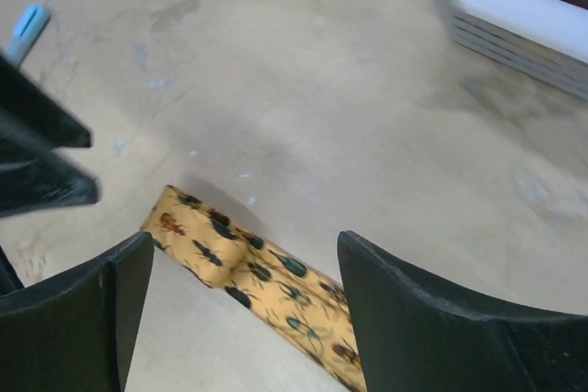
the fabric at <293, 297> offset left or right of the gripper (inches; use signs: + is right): +1.3
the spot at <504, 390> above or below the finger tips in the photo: below
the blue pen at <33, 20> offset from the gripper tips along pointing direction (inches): 13.3
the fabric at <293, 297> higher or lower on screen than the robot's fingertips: lower
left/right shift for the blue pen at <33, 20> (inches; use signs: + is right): -9.8
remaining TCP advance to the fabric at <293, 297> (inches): 0.9
